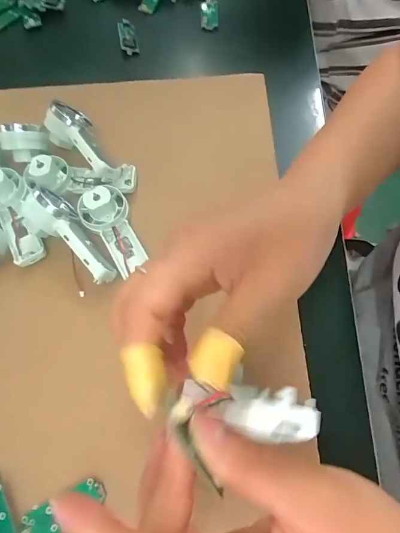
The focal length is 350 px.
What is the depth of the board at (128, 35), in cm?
40.0
